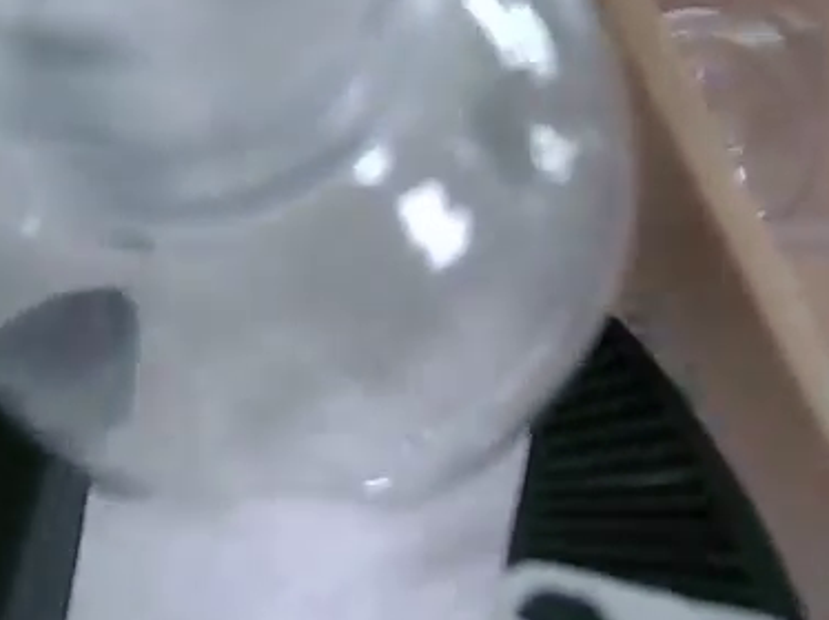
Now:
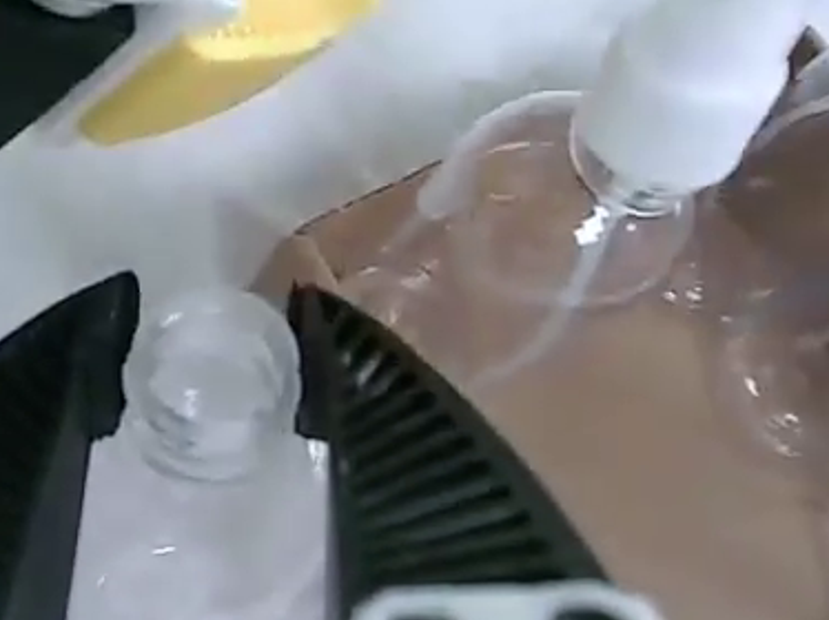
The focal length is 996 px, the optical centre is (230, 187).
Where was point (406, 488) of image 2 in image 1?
on the gripper
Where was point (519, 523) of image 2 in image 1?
on the gripper
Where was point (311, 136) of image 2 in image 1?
out of view
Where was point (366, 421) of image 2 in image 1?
on the gripper
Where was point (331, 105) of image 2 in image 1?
out of view
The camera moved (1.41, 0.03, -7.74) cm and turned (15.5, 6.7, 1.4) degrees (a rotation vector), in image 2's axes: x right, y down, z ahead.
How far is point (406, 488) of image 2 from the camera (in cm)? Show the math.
Same point in image 1: it moves with the camera, so can't triangulate
Depth ≈ 9.7 cm
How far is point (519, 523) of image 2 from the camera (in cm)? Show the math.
Same point in image 1: it moves with the camera, so can't triangulate
Depth ≈ 9.2 cm
